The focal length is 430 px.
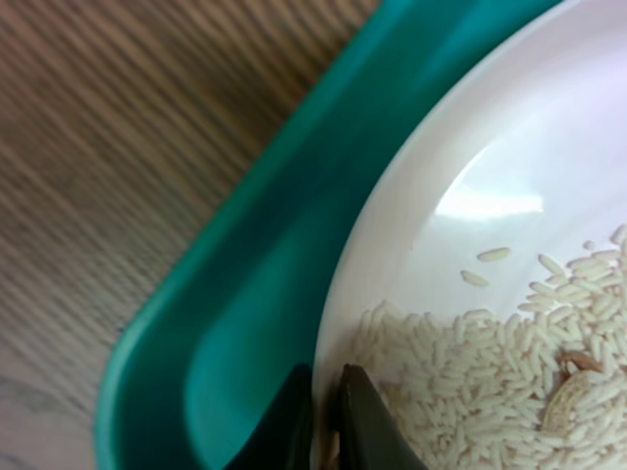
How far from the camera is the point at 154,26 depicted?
0.09 metres

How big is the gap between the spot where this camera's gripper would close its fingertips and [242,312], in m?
0.03

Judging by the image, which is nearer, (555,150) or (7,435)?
(555,150)

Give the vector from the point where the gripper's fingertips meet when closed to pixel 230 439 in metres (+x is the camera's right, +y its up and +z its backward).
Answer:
(-0.023, -0.017, -0.012)

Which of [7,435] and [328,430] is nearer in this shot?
[328,430]

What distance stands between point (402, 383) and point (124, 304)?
0.223ft

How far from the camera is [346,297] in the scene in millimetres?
92

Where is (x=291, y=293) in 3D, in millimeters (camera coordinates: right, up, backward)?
(-5, -14, -100)

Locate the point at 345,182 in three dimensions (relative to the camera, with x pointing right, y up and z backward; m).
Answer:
(0.007, 0.011, -0.090)

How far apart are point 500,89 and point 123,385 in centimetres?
10.4

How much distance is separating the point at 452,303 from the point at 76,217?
0.290ft

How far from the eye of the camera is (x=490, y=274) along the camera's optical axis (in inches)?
3.57

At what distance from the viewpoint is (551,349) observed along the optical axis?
0.09m

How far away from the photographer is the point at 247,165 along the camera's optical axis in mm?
97

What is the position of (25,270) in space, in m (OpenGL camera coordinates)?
(-0.069, -0.009, -0.102)

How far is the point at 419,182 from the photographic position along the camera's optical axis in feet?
0.28

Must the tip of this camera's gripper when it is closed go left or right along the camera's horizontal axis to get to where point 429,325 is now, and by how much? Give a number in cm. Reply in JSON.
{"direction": "right", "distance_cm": 2.3}

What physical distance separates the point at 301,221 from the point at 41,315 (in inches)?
2.68

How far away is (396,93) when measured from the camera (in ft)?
0.28

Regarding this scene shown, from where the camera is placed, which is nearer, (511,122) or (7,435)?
(511,122)

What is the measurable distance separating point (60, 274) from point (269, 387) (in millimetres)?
57

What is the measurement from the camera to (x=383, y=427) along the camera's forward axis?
0.214 ft

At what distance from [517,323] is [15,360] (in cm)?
12.0

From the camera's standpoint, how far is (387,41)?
0.262 feet
